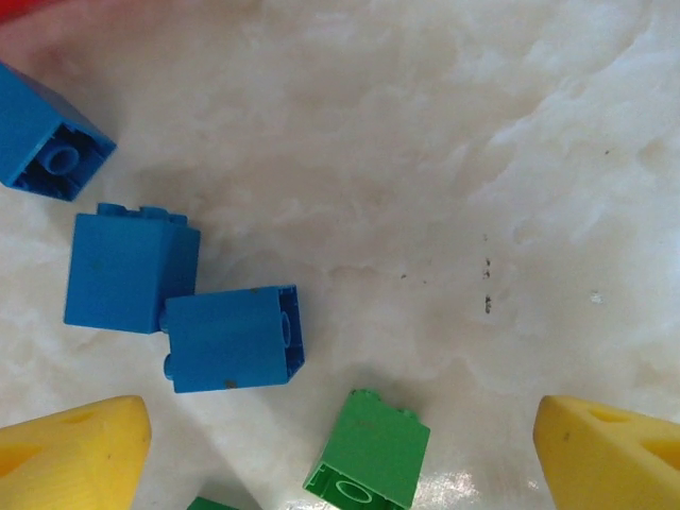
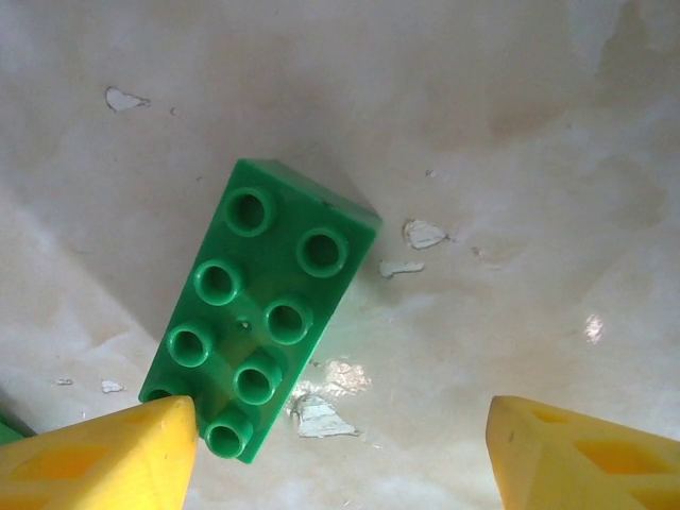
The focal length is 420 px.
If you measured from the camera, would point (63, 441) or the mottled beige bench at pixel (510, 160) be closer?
point (63, 441)
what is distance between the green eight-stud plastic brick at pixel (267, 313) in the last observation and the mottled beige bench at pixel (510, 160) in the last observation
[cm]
about 6 cm
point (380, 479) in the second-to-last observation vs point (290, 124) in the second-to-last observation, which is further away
point (290, 124) in the second-to-last observation
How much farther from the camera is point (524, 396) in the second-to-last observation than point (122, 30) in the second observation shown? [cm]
6 cm
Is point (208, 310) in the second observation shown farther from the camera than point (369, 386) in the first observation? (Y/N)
N
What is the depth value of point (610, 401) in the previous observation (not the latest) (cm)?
about 15 cm
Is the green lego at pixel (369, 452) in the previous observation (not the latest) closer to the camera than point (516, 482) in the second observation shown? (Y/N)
N
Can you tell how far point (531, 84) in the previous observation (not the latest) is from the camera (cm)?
about 16 cm
